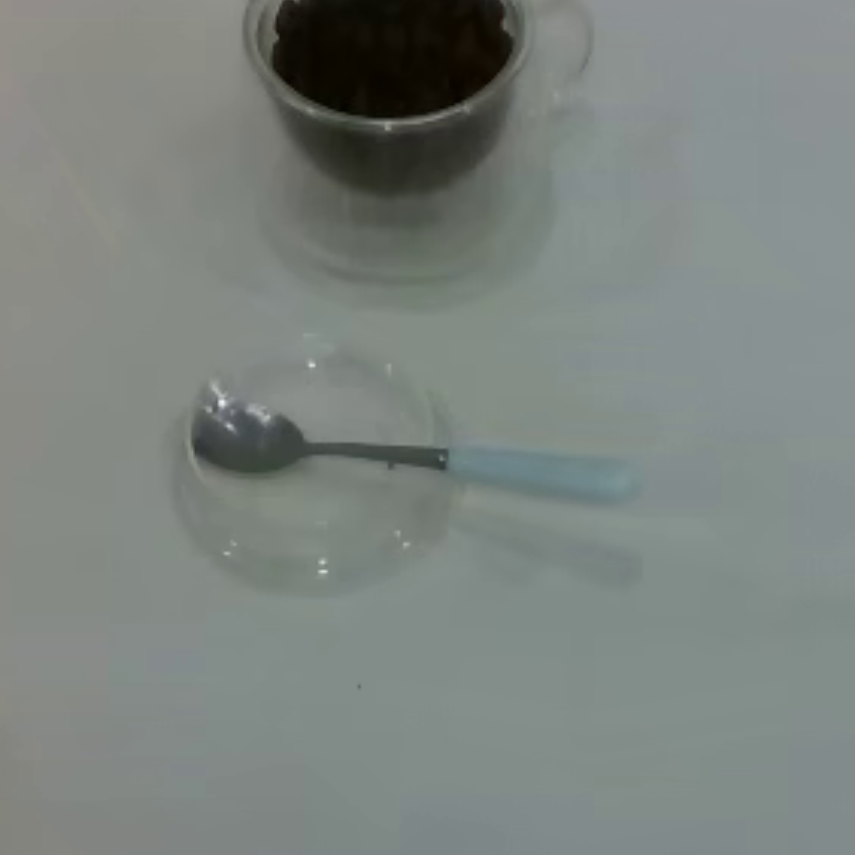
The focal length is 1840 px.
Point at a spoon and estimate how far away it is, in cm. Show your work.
Position in the image: (241, 438)
Edges: (192, 421), (618, 503)
Size in pixels = √((618 − 192)² + (503 − 421)²) = 434 px
True size ≈ 13.2 cm
Depth = focal length × true size / size in pixels = 1840 × 13.2 / 434 = 56.0 cm
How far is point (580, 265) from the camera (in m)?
0.609
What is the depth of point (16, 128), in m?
0.634
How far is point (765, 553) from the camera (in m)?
0.551
